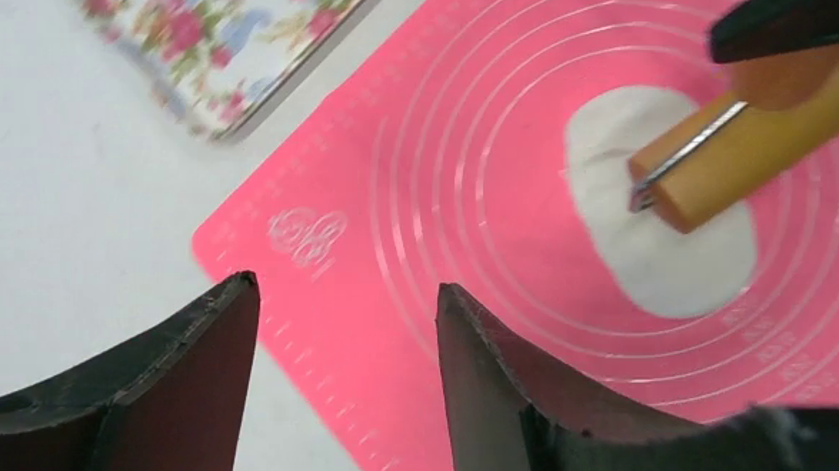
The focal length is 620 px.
**Question:** Gust hitting the roller on its outward-facing side: would it move left or right in the photo?
**Answer:** Left

**Question:** Suppose the picture were reflected as in a mirror. Where would the gripper sit relative to the dough, right or left?
**Answer:** Right

